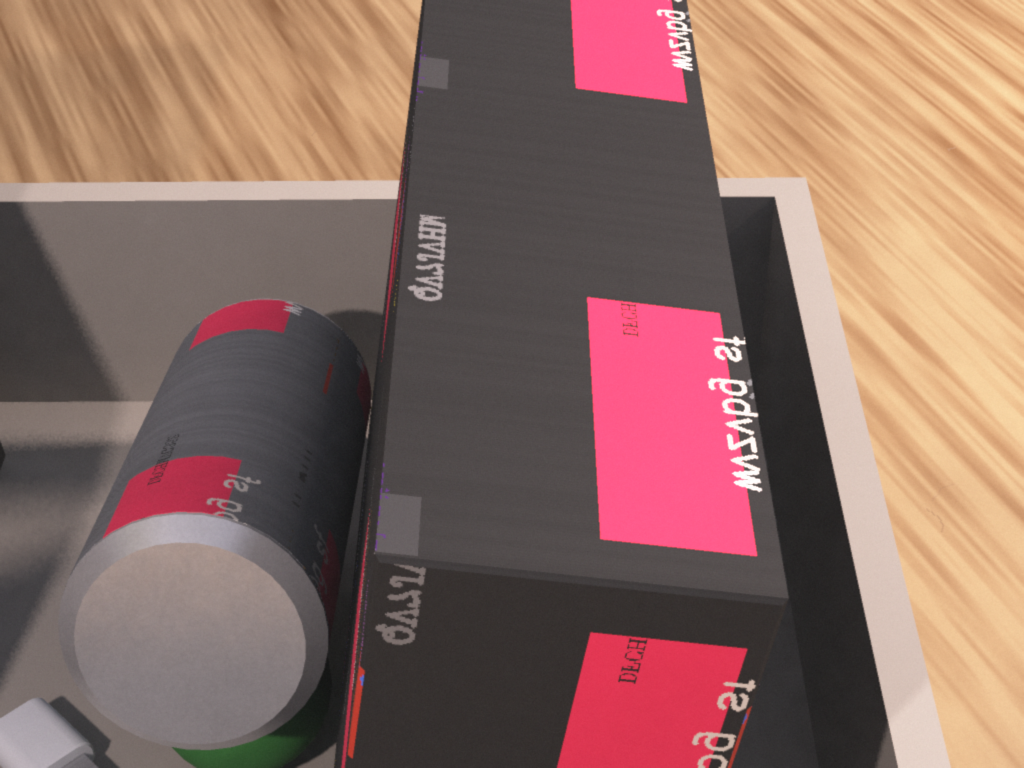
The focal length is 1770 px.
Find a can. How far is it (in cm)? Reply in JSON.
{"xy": [224, 533], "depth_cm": 33.8}
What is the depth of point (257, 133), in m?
0.68
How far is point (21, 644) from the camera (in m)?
0.46
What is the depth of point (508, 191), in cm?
32.7
